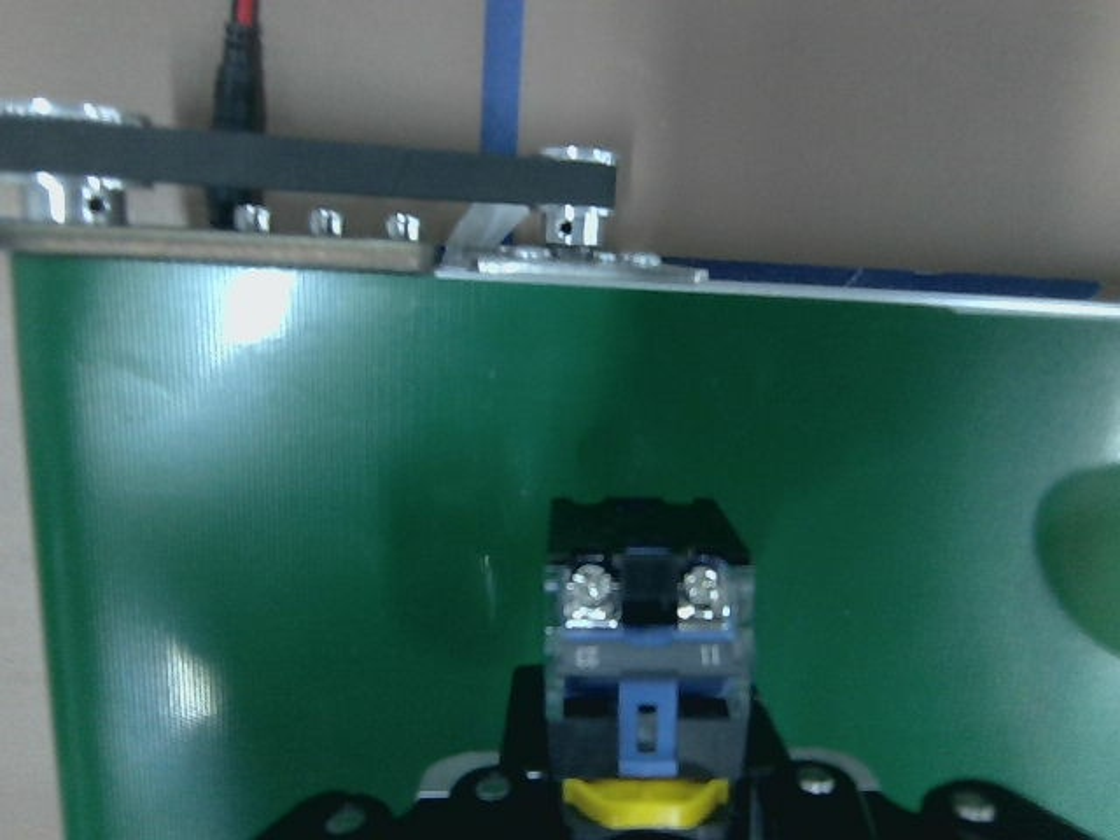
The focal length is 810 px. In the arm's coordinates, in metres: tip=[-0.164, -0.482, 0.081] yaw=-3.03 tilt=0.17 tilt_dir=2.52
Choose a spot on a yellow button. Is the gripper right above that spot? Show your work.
Yellow button: at (620, 804)
Where the gripper would land: (609, 661)
Error right in the picture ~ -0.009 m
Error up in the picture ~ 0.010 m, after correcting for the viewing angle (in raw pixels, the point is below the landing spot)
Picture right, in the arm's axes = (cos(yaw), sin(yaw)) = (cos(-3.03), sin(-3.03)) = (-0.994, -0.111)
Picture up, in the arm's axes = (-sin(yaw), cos(yaw)) = (0.111, -0.994)
Move = error right * picture right + error up * picture up = -0.009 * (-0.994, -0.111) + 0.010 * (0.111, -0.994) = (0.010, -0.009) m
Target = tip + move = (-0.164, -0.482) + (0.010, -0.009) = (-0.154, -0.491) m
Length of the move = sqrt(0.010**2 + (-0.009)**2) = 0.013 m
Lined up (within 0.02 m)? 0.013 < 0.02, so yes
